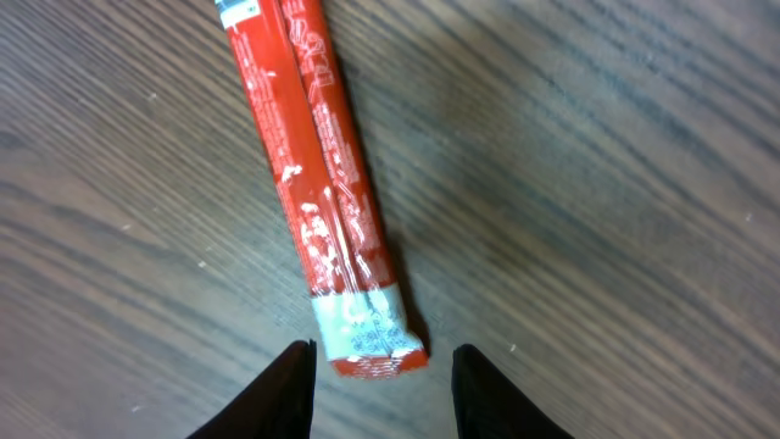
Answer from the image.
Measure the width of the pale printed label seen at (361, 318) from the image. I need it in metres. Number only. 0.03
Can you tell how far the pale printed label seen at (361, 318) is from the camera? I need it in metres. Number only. 0.12
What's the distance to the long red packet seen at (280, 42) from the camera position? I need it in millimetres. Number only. 107
